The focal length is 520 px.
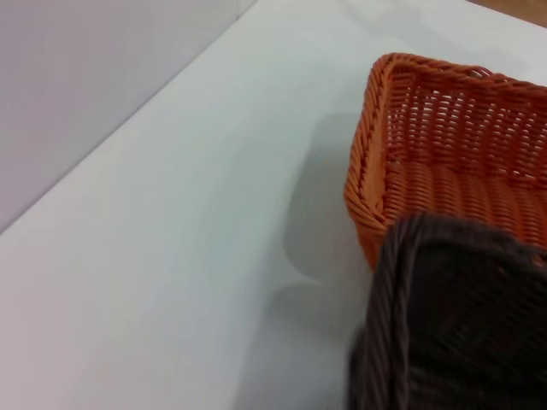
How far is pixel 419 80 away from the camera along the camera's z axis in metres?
0.473

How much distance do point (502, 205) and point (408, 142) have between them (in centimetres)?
10.2

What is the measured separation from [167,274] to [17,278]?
11.1cm

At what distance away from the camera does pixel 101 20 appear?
43.8 centimetres

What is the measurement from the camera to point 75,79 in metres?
0.437

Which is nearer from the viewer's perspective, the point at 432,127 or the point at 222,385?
the point at 222,385

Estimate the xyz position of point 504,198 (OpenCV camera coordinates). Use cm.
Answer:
(21.8, -0.8, 48.3)

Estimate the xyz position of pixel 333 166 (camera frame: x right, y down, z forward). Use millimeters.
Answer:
(64, -40, 508)

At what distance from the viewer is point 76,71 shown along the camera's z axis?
1.425 ft

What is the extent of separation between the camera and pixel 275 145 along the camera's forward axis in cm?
51.9

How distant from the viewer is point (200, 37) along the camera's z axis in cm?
60.0

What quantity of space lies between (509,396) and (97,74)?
0.412 m

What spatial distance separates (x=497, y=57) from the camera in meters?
0.652

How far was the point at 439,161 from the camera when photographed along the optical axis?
50.1 cm

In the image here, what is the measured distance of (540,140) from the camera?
47.9 cm

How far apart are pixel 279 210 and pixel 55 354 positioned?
0.213 m

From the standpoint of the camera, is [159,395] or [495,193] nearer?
[159,395]

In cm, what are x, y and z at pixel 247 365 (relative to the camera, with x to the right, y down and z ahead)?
(-1.4, 11.2, 37.0)

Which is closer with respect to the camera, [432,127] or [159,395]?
[159,395]

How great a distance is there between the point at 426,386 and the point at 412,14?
51.8cm

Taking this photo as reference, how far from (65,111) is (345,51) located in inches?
13.61
